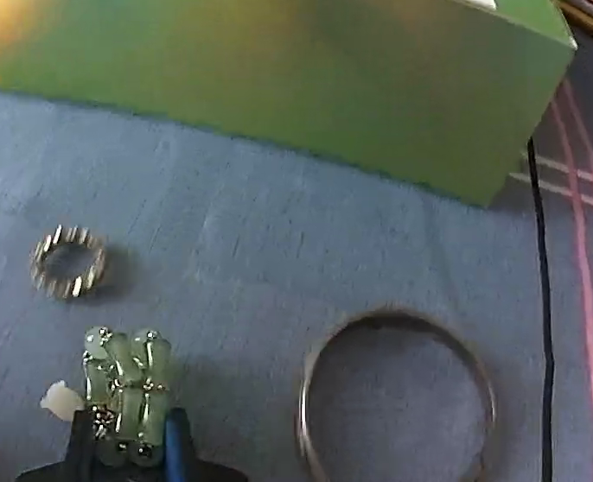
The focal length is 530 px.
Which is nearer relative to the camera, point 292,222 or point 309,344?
point 309,344

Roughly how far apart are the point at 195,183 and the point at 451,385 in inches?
4.00

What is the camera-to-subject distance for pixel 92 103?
0.184 metres

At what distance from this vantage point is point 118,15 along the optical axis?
0.150 metres

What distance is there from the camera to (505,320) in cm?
16.2

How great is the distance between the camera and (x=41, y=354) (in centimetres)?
12.9

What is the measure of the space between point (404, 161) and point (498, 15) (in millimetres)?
63

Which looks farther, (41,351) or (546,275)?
(546,275)

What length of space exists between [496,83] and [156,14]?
10.3 centimetres

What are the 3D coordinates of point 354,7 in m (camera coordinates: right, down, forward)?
(0.019, -0.063, 0.137)

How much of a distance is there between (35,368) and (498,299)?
14.3 centimetres

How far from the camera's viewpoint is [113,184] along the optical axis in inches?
6.55

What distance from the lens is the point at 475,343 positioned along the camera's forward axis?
0.510 ft

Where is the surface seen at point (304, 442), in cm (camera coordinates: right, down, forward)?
(0.4, 5.0, 12.9)

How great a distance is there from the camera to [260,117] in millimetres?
177

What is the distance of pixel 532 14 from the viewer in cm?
16.0

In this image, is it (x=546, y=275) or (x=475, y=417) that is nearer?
(x=475, y=417)

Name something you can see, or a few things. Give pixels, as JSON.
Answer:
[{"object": "pale green beaded bracelet", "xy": [128, 388]}]
